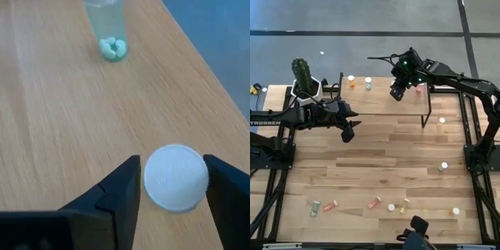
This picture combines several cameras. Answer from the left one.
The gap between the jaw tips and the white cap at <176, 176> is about 2.0 centimetres.
